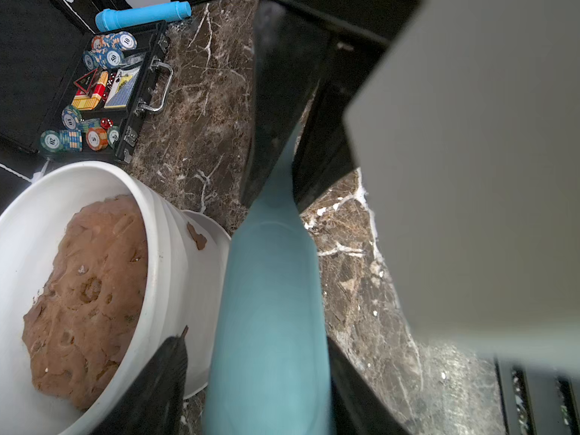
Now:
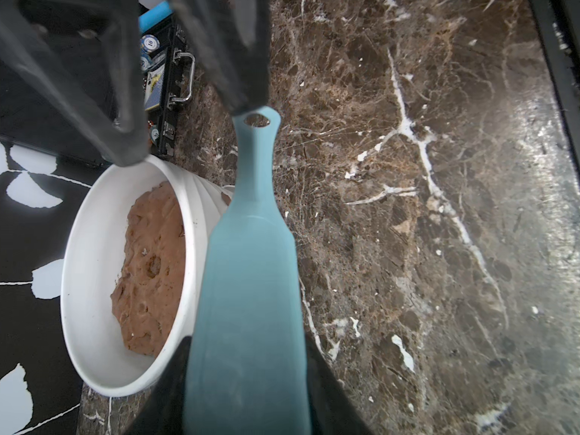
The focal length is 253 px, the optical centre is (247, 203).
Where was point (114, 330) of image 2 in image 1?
[21, 362]
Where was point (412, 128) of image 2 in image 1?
[365, 197]
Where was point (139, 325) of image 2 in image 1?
[58, 360]
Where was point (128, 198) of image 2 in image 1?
[73, 204]
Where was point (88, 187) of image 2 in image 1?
[15, 174]
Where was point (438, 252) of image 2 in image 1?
[374, 313]
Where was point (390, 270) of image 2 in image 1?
[333, 323]
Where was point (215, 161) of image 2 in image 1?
[177, 181]
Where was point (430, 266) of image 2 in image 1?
[367, 325]
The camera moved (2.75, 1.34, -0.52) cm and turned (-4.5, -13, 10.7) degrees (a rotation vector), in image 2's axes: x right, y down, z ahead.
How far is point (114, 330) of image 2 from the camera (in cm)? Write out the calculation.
In image 1: (21, 362)
Lens distortion: small, but non-square pixels can throw off triangulation
Depth by eye ≈ 28.5 cm
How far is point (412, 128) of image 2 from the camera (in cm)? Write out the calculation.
In image 1: (365, 197)
Lens distortion: small
Corrected for the turn = (365, 197) rotated by (4.5, 13, -10.7) degrees = (440, 143)
Parallax in x = 440 - 412 = 28 px
Pixels from centre = 440 - 247 = 193 px
Depth = (focal length × move right - pixels from centre × move ahead) / parallax = (253 × 2.75 - 193 × (-0.52)) / 28 = (695.75 - (-100.36)) / 28 = 796.11 / 28 = 28.4 cm
